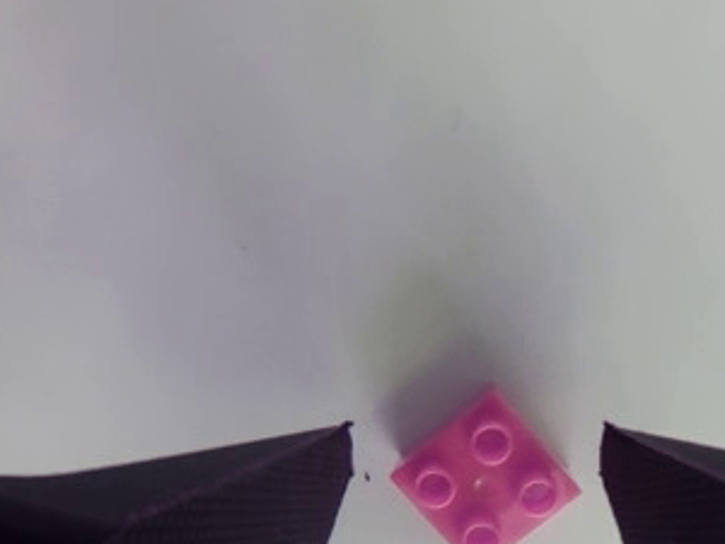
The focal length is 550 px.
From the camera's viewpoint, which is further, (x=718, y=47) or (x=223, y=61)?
(x=223, y=61)

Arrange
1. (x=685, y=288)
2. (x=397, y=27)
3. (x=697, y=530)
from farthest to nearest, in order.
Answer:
(x=397, y=27)
(x=685, y=288)
(x=697, y=530)

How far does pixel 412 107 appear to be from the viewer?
0.141 metres

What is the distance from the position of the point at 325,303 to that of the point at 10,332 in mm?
122

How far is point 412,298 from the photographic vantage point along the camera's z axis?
13.7cm

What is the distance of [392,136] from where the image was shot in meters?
0.142

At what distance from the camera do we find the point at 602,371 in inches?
4.94

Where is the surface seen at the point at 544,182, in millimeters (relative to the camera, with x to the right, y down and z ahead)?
(45, -23, 132)

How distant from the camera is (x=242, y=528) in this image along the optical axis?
7.0cm

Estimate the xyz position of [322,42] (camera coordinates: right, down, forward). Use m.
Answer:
(-0.014, -0.065, 0.148)

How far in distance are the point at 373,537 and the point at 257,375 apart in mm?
53

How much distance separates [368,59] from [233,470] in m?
0.114

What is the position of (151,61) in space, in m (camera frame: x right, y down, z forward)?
(-0.072, -0.067, 0.162)

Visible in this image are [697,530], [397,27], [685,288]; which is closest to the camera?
[697,530]

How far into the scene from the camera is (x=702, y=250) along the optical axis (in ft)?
0.399

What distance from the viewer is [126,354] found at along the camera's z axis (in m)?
0.155

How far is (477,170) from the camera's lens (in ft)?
0.446

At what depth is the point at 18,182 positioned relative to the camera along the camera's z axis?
0.172m

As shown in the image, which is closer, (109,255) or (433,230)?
(433,230)

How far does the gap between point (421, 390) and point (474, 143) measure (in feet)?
0.210

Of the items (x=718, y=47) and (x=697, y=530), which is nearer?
(x=697, y=530)

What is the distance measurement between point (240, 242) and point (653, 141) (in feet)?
0.373
